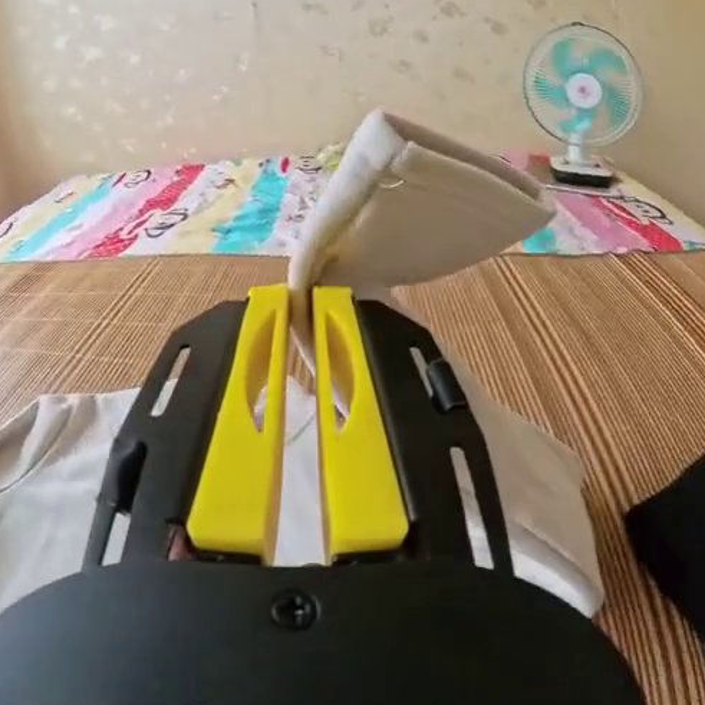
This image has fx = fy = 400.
Prompt: So how far away from us is the spot at (470,353) in this picture?
[1] 391 mm [2] 589 mm
Response: 2

Prompt: distance camera the spot at (603,204)
[1] 1912 mm [2] 1053 mm [3] 6302 mm [4] 3471 mm
Response: 2

Prompt: which of the spot at (523,39) and the spot at (544,142) does the camera see from farther away
[1] the spot at (544,142) [2] the spot at (523,39)
Response: 1

